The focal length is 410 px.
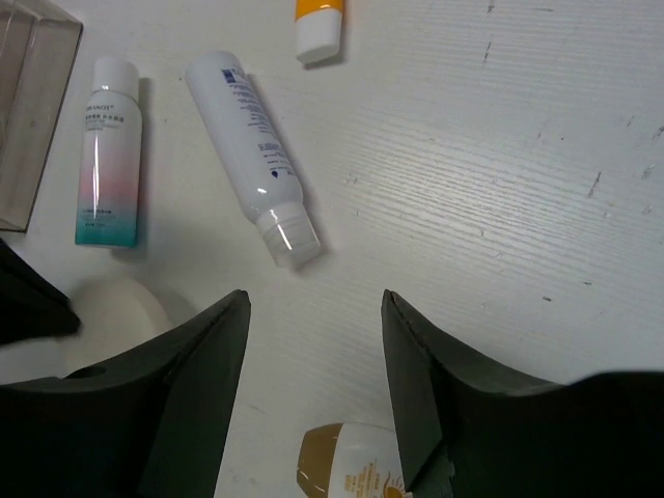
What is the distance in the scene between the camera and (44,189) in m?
0.41

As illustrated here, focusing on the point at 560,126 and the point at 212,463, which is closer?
the point at 212,463

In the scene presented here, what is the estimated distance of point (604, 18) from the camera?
0.747 ft

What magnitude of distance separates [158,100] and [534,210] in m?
0.32

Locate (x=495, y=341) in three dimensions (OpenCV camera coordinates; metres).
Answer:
(0.095, 0.051, 0.237)

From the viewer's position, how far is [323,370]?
27.7cm

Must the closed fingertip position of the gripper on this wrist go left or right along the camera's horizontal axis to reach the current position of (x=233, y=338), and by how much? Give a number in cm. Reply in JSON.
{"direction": "left", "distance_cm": 2.4}

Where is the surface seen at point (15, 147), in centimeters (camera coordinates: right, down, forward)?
(-34.3, -11.6, 43.5)

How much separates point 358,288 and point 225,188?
0.14 metres

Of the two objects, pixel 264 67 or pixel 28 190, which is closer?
pixel 264 67

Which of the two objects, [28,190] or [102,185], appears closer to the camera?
[102,185]

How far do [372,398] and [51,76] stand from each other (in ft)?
1.49

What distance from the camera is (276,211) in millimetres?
259

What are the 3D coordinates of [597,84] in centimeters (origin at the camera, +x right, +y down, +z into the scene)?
(14.9, -9.6, 22.7)

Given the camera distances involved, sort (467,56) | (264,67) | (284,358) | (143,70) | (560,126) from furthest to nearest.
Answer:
1. (143,70)
2. (264,67)
3. (284,358)
4. (467,56)
5. (560,126)

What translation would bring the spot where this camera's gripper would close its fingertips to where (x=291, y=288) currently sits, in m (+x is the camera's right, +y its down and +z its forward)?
(-0.023, 0.008, 0.142)

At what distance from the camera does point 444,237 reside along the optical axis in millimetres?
253

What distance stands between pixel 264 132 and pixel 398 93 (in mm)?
94

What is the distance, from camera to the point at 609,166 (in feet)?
0.73

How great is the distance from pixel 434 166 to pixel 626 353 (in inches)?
5.84

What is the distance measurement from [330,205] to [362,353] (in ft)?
0.34

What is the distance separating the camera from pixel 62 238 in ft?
1.29

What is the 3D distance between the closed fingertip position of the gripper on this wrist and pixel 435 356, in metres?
0.07

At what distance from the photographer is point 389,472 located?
0.23 metres

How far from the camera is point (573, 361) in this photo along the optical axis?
8.69 inches

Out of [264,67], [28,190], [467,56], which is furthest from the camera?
[28,190]

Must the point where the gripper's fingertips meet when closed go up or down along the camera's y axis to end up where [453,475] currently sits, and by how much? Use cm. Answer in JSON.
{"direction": "down", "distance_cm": 2.1}
